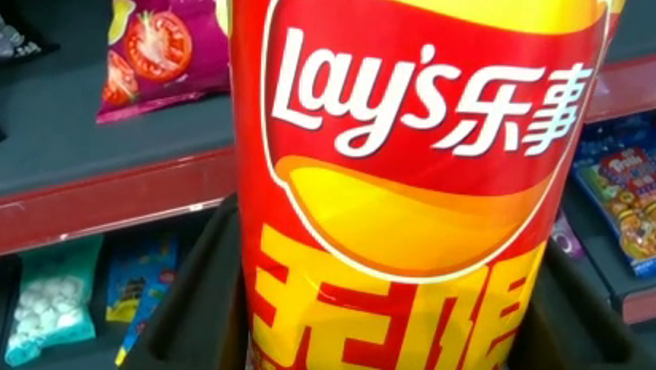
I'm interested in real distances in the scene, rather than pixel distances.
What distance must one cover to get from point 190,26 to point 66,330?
548mm

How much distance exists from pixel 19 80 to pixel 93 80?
0.074 metres

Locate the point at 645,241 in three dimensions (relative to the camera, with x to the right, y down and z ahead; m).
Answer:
(0.453, 0.081, 0.720)

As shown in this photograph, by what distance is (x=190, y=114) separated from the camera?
1.261ft

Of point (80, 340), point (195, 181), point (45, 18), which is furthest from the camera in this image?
point (80, 340)

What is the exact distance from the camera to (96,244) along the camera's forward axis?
2.626 ft

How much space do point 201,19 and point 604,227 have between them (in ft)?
2.198

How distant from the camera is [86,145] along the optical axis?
0.379m

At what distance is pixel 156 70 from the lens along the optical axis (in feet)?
1.242

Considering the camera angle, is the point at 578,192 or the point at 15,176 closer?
the point at 15,176

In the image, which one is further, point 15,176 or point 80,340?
point 80,340

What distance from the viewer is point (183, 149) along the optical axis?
0.359 metres

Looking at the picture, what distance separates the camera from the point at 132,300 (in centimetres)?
74.3

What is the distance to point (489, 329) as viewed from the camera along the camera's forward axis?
93mm

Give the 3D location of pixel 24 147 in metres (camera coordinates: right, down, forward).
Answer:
(-0.226, -0.027, 0.390)

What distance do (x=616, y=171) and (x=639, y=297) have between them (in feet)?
0.650

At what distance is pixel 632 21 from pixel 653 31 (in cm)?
1.7

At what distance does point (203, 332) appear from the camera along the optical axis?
0.306 feet

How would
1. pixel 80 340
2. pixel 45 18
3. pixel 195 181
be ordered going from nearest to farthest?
pixel 195 181
pixel 45 18
pixel 80 340

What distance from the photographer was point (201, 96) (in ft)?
1.302

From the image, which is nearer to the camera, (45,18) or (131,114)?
(131,114)

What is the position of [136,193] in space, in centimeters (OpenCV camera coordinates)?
(-13.3, 0.7, 36.2)

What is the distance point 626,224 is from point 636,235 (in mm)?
20
